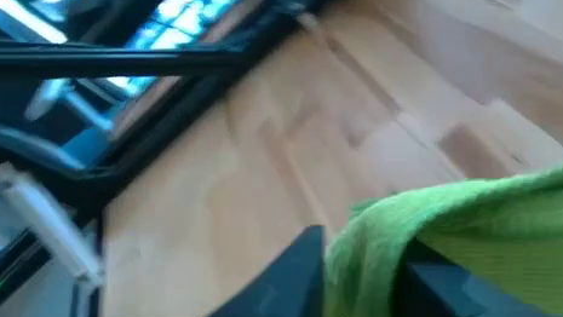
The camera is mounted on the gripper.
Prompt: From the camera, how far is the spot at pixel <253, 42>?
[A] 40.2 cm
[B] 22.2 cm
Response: [A] 40.2 cm

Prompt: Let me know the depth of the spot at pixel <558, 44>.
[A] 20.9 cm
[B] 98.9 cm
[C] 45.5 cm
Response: [A] 20.9 cm

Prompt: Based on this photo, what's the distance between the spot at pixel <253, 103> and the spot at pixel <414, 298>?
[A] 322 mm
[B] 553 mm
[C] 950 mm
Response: [A] 322 mm

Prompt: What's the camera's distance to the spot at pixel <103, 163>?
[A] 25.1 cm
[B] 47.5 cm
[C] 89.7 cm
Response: [B] 47.5 cm

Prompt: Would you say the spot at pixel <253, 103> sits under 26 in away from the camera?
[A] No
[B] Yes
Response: [B] Yes

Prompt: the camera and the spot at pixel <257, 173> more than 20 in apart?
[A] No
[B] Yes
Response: [A] No

